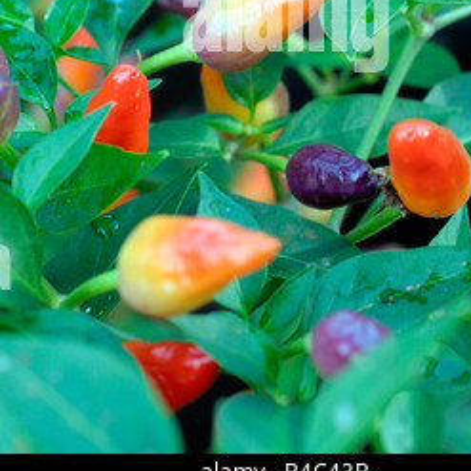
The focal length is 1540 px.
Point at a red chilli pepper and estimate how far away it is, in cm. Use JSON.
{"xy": [174, 370], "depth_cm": 27.1}
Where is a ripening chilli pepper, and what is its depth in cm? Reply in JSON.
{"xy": [187, 262], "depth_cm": 24.0}
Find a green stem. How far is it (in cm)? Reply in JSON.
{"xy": [391, 92], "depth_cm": 31.1}
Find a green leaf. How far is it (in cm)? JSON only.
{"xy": [407, 281], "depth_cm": 27.0}
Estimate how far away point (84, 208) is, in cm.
27.5
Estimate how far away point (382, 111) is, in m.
0.309
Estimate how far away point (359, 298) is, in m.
0.269
